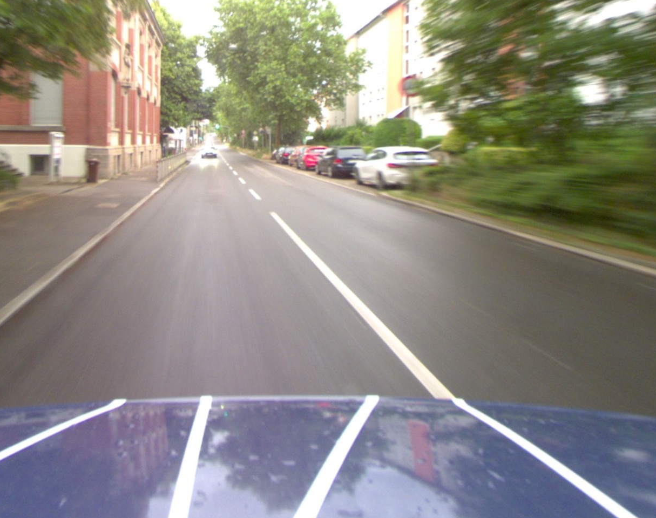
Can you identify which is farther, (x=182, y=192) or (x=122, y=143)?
(x=122, y=143)

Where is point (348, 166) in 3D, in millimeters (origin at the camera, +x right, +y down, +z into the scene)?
(769, -4043, 22164)

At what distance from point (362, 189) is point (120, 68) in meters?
13.2

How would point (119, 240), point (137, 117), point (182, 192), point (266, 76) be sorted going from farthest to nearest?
point (266, 76) → point (137, 117) → point (182, 192) → point (119, 240)

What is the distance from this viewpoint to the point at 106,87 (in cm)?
1800

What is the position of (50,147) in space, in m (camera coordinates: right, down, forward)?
(-11.54, -4.37, 18.14)

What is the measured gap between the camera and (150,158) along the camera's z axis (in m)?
32.6

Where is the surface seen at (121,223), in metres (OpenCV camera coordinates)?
(-4.49, -0.66, 10.08)

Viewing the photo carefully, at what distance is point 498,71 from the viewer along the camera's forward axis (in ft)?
34.4

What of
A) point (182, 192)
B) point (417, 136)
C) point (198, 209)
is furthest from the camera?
point (417, 136)

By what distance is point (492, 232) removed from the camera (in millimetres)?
9291

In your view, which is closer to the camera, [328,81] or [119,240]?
[119,240]

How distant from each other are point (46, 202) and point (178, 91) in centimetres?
3121

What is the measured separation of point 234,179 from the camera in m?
21.8

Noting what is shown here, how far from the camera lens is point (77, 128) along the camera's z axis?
59.8 ft

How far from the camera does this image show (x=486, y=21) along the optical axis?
361 inches

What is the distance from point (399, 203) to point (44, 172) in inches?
582

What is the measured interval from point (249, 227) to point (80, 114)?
1299 centimetres

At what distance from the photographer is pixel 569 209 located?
8.04m

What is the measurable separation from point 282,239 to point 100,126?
13796 mm

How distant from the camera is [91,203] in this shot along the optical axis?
1284 cm

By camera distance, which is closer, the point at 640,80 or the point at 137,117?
the point at 640,80

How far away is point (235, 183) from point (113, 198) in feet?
21.4
